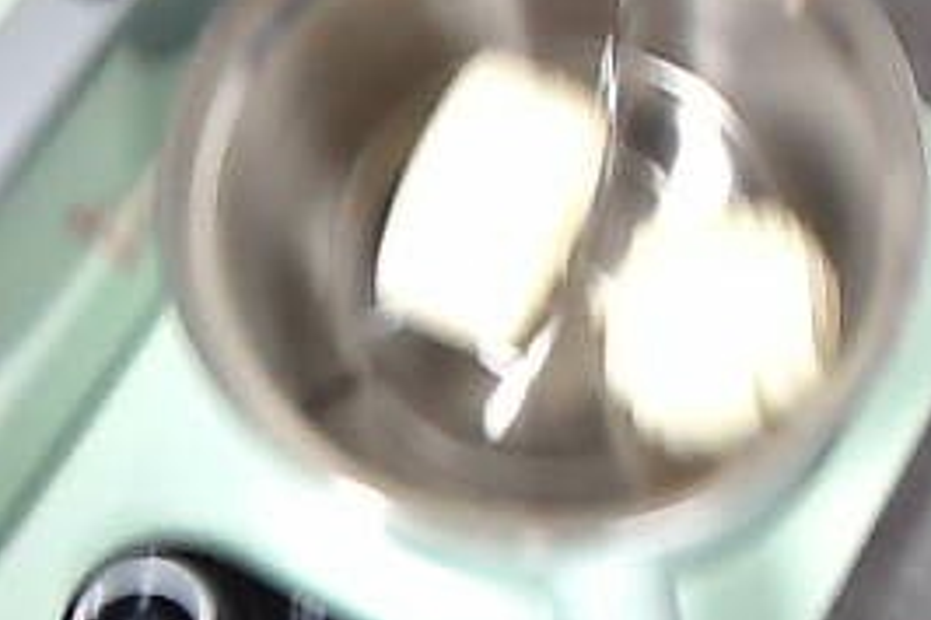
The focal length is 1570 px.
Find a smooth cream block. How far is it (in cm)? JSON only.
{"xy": [495, 208], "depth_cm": 33.1}
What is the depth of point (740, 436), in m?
0.32
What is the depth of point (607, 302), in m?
0.35
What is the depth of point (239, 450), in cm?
38.8
